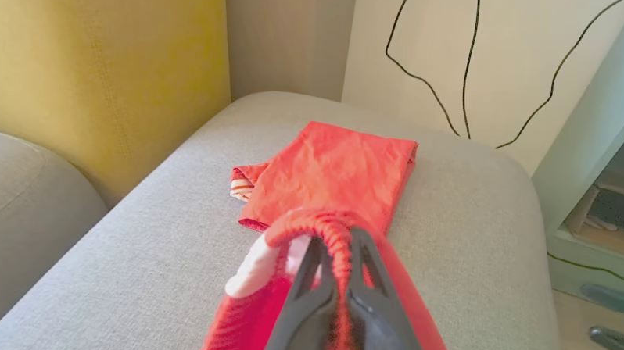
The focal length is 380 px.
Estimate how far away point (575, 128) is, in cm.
72.1
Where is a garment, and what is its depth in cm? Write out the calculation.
Position in the image: (341, 169)
Opposite edges: (232, 174), (408, 179)
Size in the image = √((408 − 232)² + (179 − 174)²) = 176 px
Actual size ≈ 20.7 cm
Distance from the camera = focal length × actual size / size in the image = 380 × 20.7 / 176 = 44.7 cm
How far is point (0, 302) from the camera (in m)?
0.447
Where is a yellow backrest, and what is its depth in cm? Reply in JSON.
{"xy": [31, 16], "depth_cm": 44.3}
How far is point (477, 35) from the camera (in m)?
0.718
